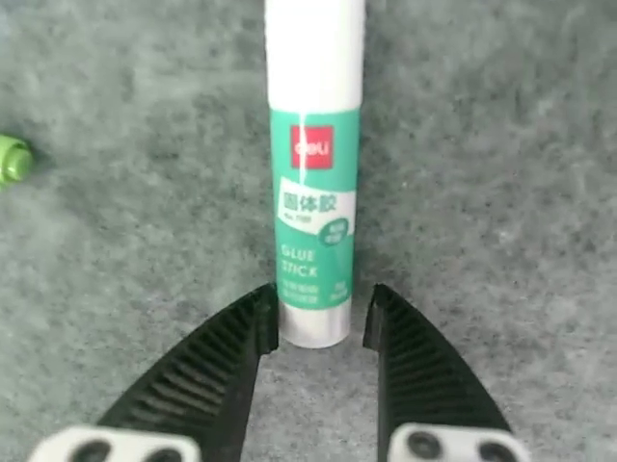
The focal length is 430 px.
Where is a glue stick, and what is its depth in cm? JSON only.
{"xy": [313, 36], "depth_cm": 8.2}
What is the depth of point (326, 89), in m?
0.09
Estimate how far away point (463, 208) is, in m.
0.12
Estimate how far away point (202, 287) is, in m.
0.13
